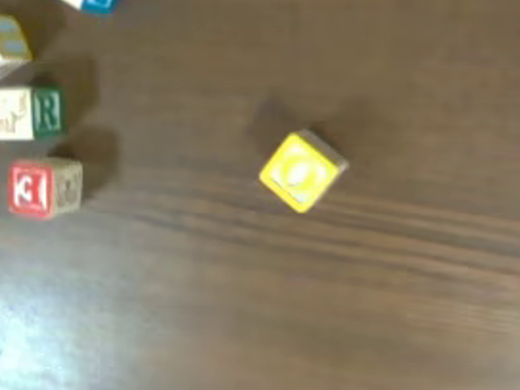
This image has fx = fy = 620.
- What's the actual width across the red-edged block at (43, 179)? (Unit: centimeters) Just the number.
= 4.1
